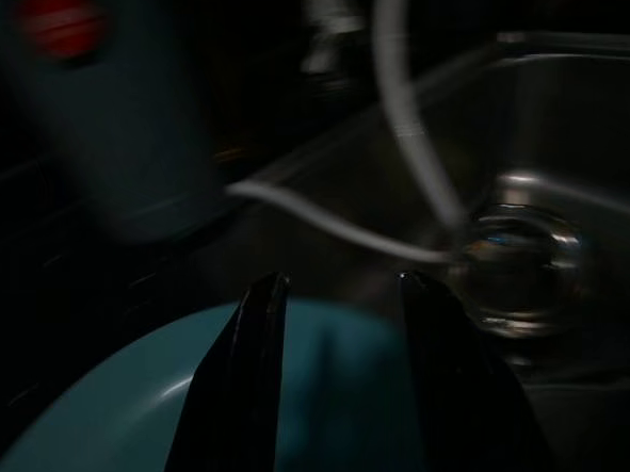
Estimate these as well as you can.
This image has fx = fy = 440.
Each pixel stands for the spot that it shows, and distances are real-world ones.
1. How far apart, point to point, are the spot at (x=150, y=207) and the spot at (x=341, y=133)? Answer in a sentence.
distance from the spot at (x=150, y=207) to the spot at (x=341, y=133) is roughly 21.0 centimeters
2. Between the spot at (x=159, y=259) and the spot at (x=341, y=133), which is nearer the lens? Answer in a sentence.
Of the spot at (x=341, y=133) and the spot at (x=159, y=259), nearest the camera position is the spot at (x=159, y=259).
3. Give the depth of the spot at (x=181, y=204) relative to the camera. Answer in a sentence.
The distance between the camera and the spot at (x=181, y=204) comes out to 31.5 centimeters.
4. Distance between the spot at (x=159, y=259) and the spot at (x=280, y=205) please
Answer in a sentence.
The vector from the spot at (x=159, y=259) to the spot at (x=280, y=205) has a length of 11.7 centimeters.
5. So which is further, the spot at (x=280, y=205) or the spot at (x=50, y=13)? Answer in a sentence.
From the camera's viewpoint, the farther of the spot at (x=280, y=205) and the spot at (x=50, y=13) is the spot at (x=280, y=205).
6. Looking at this photo, what's the depth of the spot at (x=150, y=207)? Answer in a sentence.
In camera coordinates, the spot at (x=150, y=207) has a depth of 30.2 centimeters.
7. The spot at (x=530, y=140) is how far from the camera? Answer in a sentence.
The estimated depth of the spot at (x=530, y=140) from the camera is 56.2 centimeters.
